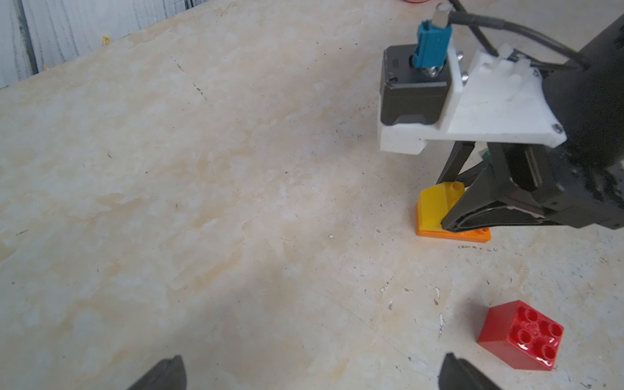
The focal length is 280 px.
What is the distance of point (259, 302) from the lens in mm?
231

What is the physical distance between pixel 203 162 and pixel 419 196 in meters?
0.22

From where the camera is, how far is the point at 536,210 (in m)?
0.16

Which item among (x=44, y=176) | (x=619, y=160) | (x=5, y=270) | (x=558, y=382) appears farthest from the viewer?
(x=44, y=176)

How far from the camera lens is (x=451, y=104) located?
13.5cm

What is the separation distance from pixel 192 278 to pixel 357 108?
0.791 ft

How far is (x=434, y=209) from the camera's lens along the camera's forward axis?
241mm

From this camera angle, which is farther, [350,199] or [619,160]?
[350,199]

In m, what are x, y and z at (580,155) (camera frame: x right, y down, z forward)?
(0.137, -0.019, 0.148)

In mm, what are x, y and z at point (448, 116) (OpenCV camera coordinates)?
(66, -36, 139)

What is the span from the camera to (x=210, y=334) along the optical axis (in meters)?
0.22

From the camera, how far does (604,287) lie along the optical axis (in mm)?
245

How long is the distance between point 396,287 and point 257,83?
0.863 ft

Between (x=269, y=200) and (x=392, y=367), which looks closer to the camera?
(x=392, y=367)

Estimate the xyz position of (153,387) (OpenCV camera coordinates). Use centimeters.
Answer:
(-4.5, 5.1, 7.6)

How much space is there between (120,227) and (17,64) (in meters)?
0.28

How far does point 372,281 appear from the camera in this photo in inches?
9.48

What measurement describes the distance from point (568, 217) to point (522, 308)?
0.259 feet

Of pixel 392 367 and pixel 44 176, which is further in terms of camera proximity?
pixel 44 176

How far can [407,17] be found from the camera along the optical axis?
396mm

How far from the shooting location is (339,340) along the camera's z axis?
0.721 ft

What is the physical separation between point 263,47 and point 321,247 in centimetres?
26.3

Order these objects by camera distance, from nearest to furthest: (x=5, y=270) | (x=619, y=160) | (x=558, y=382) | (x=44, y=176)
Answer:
(x=619, y=160) → (x=558, y=382) → (x=5, y=270) → (x=44, y=176)
